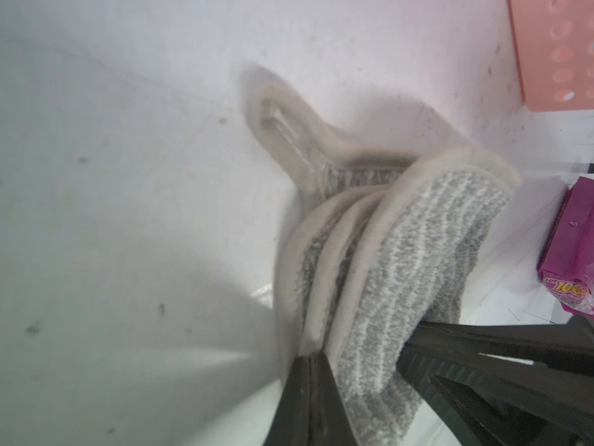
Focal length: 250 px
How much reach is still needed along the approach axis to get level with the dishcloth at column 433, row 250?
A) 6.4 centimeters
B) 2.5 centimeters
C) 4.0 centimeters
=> B
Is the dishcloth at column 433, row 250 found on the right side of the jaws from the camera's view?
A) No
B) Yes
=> B
